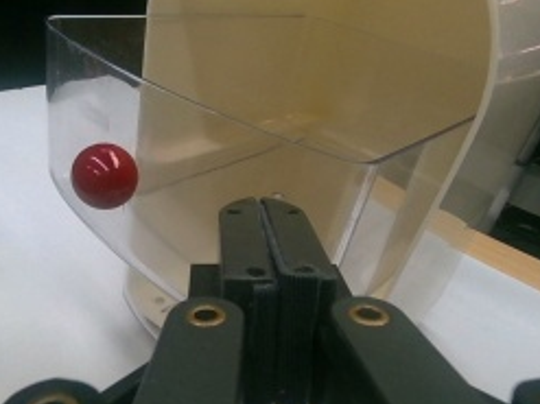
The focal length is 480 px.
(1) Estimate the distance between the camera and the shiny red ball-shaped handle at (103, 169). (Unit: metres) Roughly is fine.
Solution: 0.10
